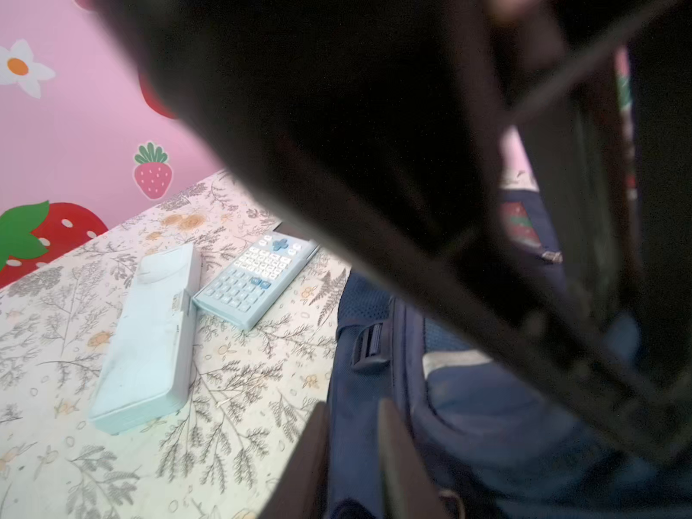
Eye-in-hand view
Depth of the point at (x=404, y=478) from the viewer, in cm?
6.4

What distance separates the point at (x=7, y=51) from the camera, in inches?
15.0

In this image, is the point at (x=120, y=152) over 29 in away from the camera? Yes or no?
No.

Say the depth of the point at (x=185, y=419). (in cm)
24.1

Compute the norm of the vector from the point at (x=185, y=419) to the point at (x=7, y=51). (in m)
0.501

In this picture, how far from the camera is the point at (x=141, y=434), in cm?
23.8

